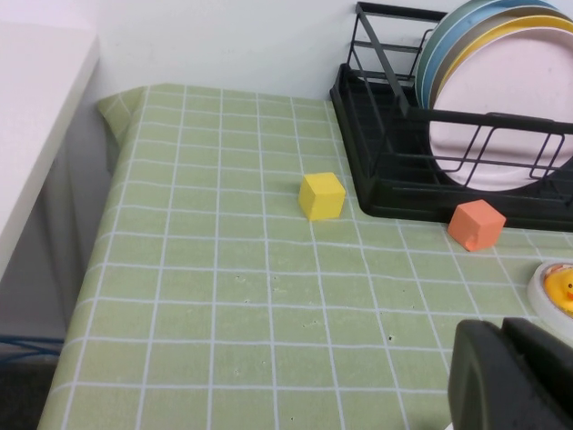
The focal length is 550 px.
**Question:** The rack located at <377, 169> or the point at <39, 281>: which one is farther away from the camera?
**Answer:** point at <39, 281>

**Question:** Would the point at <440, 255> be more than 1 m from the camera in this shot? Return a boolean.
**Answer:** False

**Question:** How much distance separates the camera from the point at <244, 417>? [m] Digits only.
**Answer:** 0.403

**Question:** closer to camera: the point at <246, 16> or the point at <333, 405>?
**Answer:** point at <333, 405>

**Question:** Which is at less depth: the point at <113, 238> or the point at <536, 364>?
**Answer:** point at <536, 364>

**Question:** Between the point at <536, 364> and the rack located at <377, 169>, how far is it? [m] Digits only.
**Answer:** 0.537

